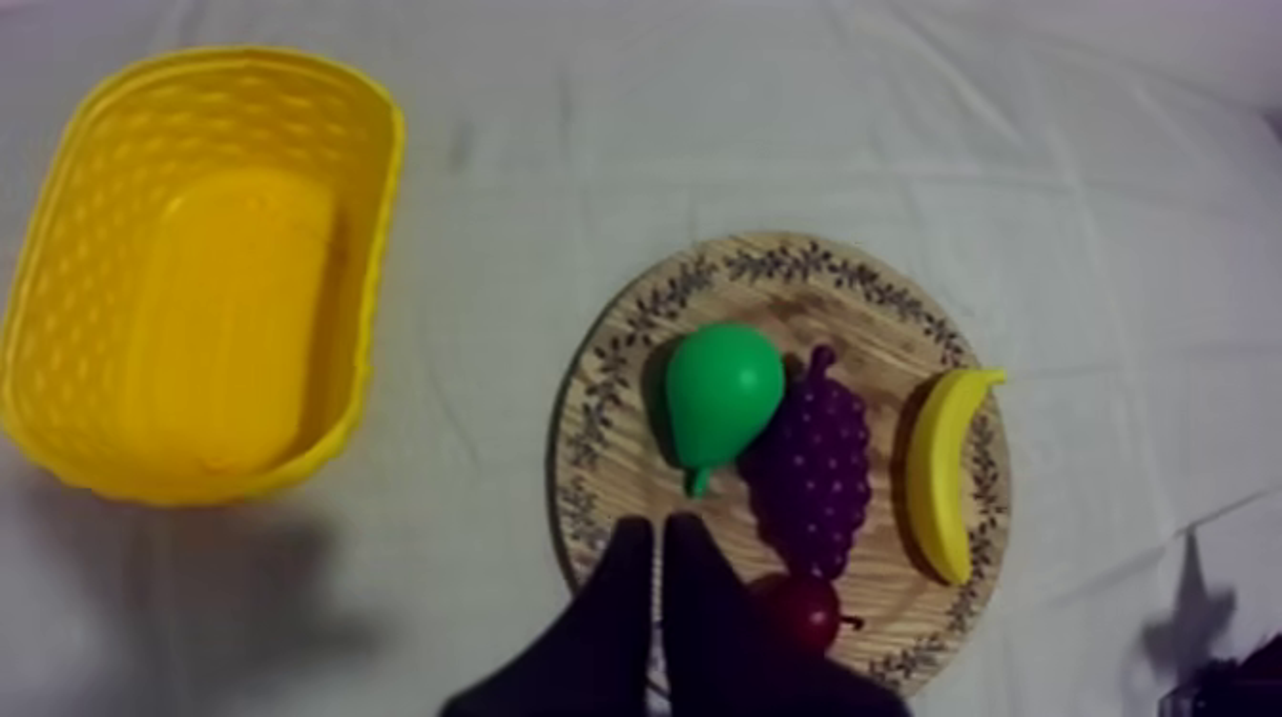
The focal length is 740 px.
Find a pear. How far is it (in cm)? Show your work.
Location: (722, 391)
Opposite edges: (670, 438), (767, 338)
Apparent size = sqrt((767 - 670)**2 + (438 - 338)**2) = 139 px
Actual size ~ 7.9 cm
Distance = focal length * actual size / apparent size = 740 * 7.9 / 139 = 42.1 cm
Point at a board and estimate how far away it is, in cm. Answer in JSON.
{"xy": [590, 420], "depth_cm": 42.4}
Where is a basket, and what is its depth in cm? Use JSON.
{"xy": [189, 267], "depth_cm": 38.8}
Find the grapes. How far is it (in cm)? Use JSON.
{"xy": [815, 468], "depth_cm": 41.0}
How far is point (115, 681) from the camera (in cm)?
31.6
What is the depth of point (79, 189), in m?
0.302
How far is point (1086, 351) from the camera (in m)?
0.561
